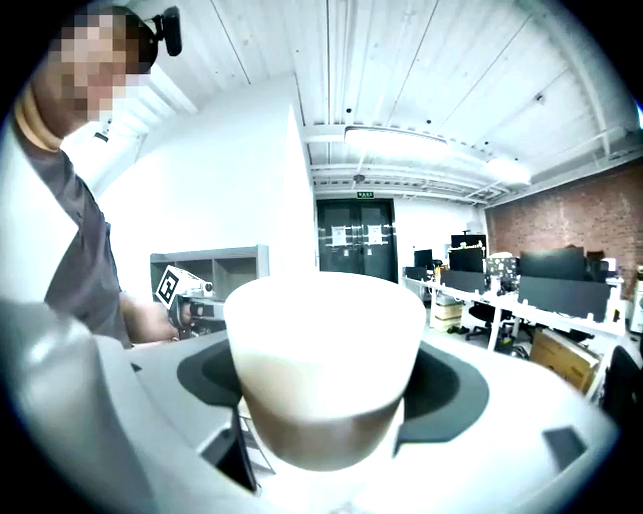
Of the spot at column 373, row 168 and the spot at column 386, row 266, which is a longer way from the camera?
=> the spot at column 386, row 266
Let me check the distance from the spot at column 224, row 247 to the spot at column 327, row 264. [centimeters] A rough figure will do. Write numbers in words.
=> two hundred eighty-nine centimetres
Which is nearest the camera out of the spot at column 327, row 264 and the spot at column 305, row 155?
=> the spot at column 305, row 155
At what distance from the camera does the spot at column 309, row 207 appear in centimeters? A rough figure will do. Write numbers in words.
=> two hundred two centimetres
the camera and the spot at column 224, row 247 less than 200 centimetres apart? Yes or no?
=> yes
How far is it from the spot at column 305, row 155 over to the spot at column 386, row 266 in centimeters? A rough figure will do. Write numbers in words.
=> two hundred ninety-six centimetres
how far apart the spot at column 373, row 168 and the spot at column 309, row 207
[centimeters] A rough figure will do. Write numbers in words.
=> one hundred thirty-three centimetres
